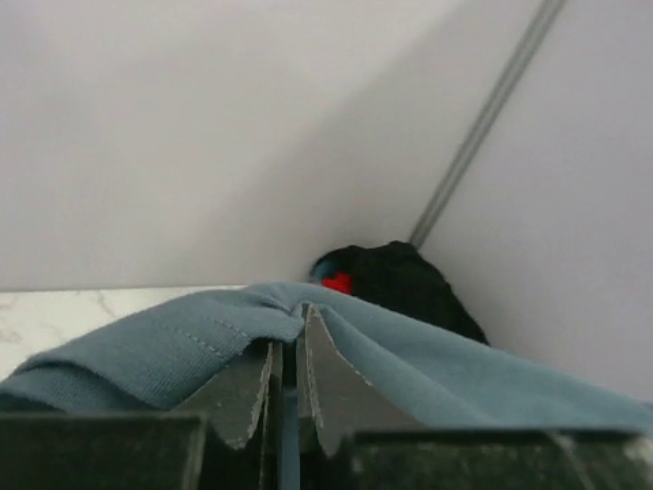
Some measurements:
What is the depth separation between point (236, 381) and point (450, 243), the farther of the two? Answer in a sentence.
=> The depth offset of point (450, 243) relative to point (236, 381) is 108.4 cm.
Give the 3D distance separating point (543, 81) and point (389, 285). Answer in a sentence.
=> The distance of point (543, 81) from point (389, 285) is about 47.2 cm.
What's the length of the vector from point (450, 243) to point (236, 381)? Answer in a sentence.
=> The distance of point (450, 243) from point (236, 381) is about 112.1 cm.
Find the real distance, not the image one, between point (0, 235) and point (266, 208). Answer in a sentence.
=> Measured in 3D, the distance from point (0, 235) to point (266, 208) is 43.4 cm.
How far does the camera sit from point (0, 235)? Answer in a sentence.
=> Relative to the camera, point (0, 235) sits at a depth of 75.5 cm.
